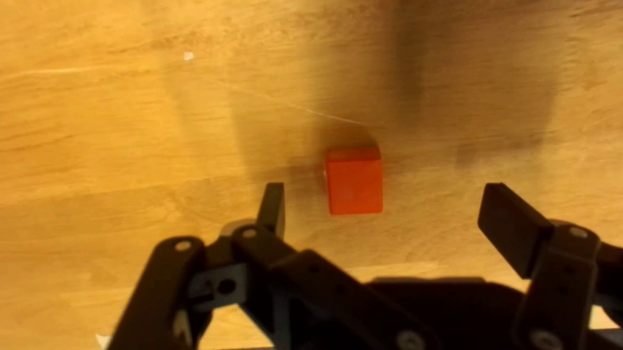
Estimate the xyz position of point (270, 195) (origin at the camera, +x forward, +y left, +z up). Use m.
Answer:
(0.147, 0.017, -0.007)

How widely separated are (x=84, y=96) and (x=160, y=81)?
0.045 m

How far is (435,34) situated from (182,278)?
0.150 metres

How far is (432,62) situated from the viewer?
0.172 m

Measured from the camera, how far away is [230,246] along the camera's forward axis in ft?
0.374

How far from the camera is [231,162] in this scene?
0.205 meters

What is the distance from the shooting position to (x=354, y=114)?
0.187m

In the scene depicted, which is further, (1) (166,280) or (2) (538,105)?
(2) (538,105)

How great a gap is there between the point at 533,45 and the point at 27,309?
37.4 centimetres

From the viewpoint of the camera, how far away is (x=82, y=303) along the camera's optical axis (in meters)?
0.265

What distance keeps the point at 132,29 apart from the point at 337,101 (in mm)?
108

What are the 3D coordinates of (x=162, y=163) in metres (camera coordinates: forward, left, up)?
(0.209, 0.087, 0.008)

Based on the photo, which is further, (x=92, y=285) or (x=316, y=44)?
(x=92, y=285)

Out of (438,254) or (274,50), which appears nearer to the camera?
(274,50)

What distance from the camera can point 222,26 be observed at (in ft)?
0.568

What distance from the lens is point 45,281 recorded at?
25.8 cm

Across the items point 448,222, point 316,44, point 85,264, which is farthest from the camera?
point 85,264

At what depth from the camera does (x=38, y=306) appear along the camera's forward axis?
0.270 metres

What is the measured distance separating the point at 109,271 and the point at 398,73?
0.230 metres

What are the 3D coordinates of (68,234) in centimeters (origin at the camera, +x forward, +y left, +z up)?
(23.7, 16.2, -3.8)

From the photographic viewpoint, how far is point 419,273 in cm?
22.8

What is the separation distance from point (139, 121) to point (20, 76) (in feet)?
0.216

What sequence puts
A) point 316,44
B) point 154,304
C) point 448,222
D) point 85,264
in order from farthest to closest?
point 85,264
point 448,222
point 316,44
point 154,304
